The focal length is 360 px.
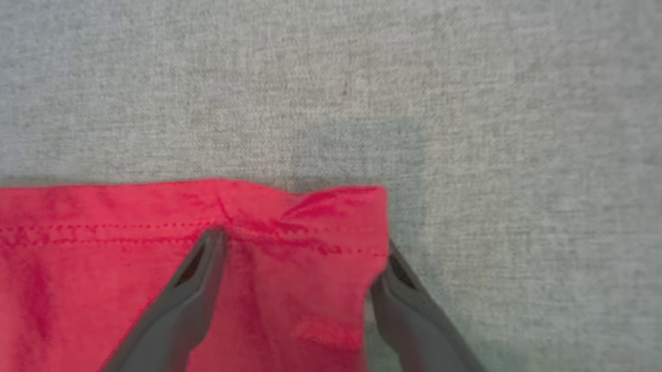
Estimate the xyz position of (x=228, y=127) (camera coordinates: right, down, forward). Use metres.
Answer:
(-0.036, -0.021, 0.123)

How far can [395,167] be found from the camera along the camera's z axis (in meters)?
0.118

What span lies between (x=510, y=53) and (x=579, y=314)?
80 mm

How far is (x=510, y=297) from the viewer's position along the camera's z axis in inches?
4.52

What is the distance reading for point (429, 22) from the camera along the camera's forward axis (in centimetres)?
11.8

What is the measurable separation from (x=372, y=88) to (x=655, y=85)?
3.10 inches

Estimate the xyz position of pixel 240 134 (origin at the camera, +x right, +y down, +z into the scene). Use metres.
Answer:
(-0.031, -0.018, 0.122)

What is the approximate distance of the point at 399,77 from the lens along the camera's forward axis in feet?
0.388

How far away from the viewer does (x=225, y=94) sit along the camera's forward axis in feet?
0.403

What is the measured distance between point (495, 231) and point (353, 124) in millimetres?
54

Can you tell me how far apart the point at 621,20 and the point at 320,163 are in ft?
0.313

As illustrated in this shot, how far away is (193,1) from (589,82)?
0.129 metres

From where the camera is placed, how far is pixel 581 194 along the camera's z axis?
0.113 metres

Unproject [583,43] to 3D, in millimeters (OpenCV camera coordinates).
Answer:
(73, -41, 114)

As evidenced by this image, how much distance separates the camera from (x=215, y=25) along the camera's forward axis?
123mm

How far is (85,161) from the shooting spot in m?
0.126

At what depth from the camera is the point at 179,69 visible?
0.124 metres

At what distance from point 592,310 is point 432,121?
7.2 cm
